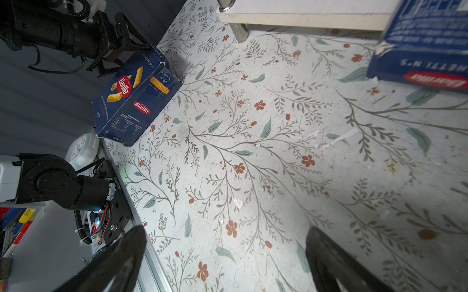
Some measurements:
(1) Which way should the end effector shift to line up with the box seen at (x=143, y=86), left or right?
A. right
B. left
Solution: B
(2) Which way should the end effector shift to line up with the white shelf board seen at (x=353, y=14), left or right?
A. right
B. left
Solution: A
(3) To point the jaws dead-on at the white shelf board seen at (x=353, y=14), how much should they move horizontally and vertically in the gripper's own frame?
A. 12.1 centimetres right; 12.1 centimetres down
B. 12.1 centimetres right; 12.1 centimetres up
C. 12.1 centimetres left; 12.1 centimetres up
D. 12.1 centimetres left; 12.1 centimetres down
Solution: B
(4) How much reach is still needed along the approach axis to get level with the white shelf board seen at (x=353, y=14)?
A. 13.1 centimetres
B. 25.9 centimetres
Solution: A
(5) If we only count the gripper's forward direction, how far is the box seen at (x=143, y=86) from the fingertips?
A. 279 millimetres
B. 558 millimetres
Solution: A
